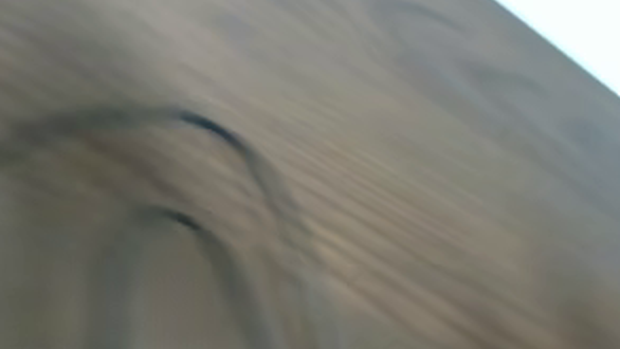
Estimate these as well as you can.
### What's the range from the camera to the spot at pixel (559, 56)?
It's 0.669 meters away.

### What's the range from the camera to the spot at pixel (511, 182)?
It's 0.553 meters away.

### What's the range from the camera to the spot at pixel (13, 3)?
It's 0.374 meters away.

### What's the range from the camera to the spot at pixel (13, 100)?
It's 0.354 meters away.

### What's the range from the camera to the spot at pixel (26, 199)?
It's 0.338 meters away.

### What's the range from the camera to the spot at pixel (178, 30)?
It's 0.427 meters away.

